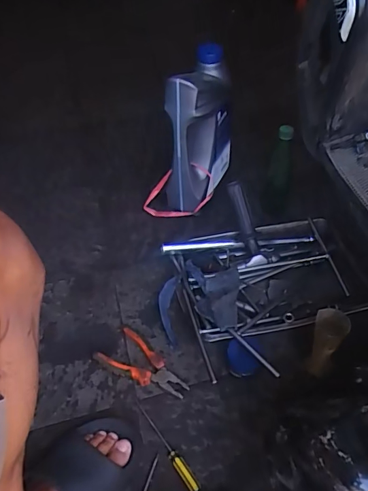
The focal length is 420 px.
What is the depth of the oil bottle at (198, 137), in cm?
93.5
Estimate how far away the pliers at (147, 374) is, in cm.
72.8
